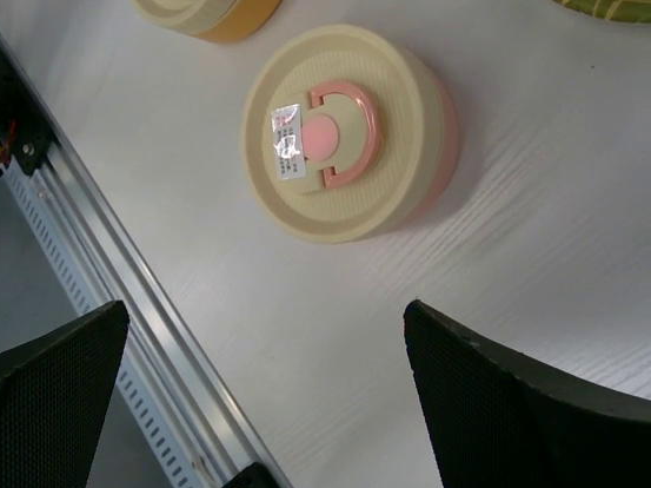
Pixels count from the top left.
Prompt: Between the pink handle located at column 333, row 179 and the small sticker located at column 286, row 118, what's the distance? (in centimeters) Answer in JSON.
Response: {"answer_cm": 4.6}

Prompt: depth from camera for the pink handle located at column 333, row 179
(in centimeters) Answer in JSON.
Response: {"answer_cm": 24.7}

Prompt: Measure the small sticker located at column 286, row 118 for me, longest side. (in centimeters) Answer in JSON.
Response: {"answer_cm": 4.0}

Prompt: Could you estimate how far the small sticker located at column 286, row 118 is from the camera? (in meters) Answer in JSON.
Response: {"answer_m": 0.259}

